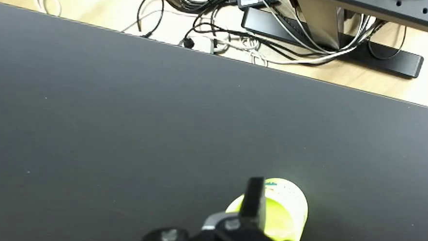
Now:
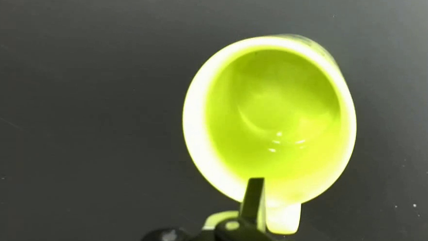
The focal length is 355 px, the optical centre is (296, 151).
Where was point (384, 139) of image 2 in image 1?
[336, 223]
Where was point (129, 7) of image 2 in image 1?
[188, 180]
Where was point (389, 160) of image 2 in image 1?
[342, 235]
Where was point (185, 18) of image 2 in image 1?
[217, 180]
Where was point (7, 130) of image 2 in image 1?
out of view
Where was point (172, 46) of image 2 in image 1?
[211, 195]
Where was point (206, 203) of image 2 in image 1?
out of view
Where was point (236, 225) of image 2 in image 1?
on the gripper
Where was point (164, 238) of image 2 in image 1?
on the gripper
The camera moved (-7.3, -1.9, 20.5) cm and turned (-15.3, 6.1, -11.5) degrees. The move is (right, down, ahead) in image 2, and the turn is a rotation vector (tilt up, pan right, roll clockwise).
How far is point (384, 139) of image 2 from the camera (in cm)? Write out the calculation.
Same point in image 1: (336, 223)
Lens distortion: small
Without the rotation = (336, 223) rotated by (15.3, -6.1, 11.5) degrees = (292, 130)
Disparity in x = 292 - 384 = -92 px
Pixels from centre = 292 - 296 = -4 px
Depth = (focal length × move right - pixels from centre × move ahead) / disparity = (355 × (-7.3) - (-4) × 20.5) / (-92) = (-2591.5 - (-82)) / (-92) = -2509.5 / (-92) = 27.3 cm
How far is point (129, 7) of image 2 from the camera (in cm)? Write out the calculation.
Same point in image 1: (188, 180)
Lens distortion: small
Without the rotation = (188, 180) rotated by (15.3, -6.1, 11.5) degrees = (148, 56)
Disparity in y = 56 - 7 = 49 px
Pixels from centre = 56 - 151 = -95 px
Depth = (focal length × move down - pixels from centre × move ahead) / disparity = (355 × (-1.9) - (-95) × 20.5) / 49 = (-674.5 - (-1947.5)) / 49 = 1273 / 49 = 26.0 cm
